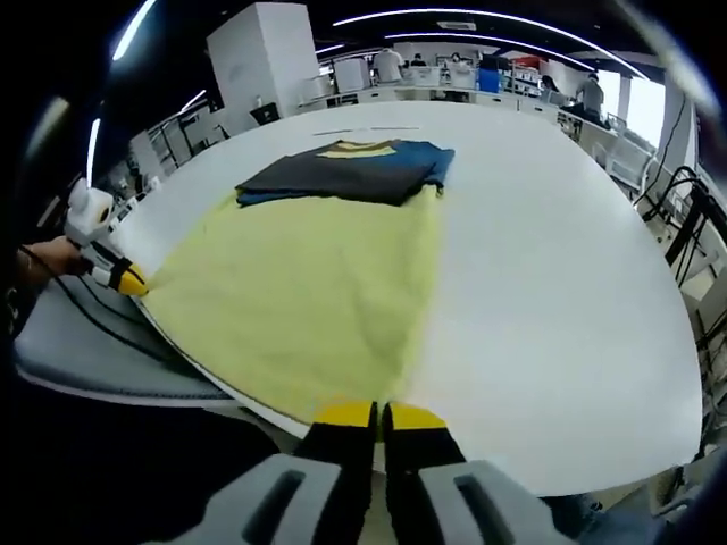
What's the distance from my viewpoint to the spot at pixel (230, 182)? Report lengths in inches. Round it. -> 16 in
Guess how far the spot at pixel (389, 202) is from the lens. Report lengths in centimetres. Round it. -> 24 cm
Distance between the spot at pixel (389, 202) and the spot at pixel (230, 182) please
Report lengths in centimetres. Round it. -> 40 cm
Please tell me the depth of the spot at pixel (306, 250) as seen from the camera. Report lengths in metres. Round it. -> 0.20 m
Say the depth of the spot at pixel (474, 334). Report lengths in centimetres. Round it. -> 14 cm
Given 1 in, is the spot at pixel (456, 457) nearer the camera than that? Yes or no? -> no
